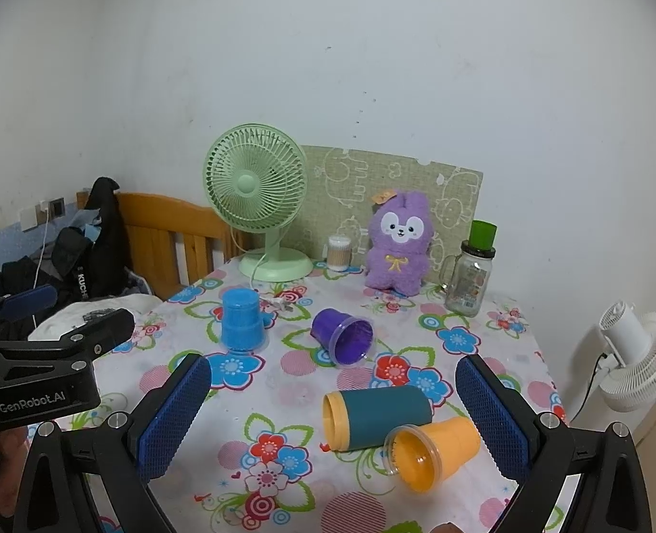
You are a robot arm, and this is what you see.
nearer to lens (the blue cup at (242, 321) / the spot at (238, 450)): spot at (238, 450)
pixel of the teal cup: (378, 417)
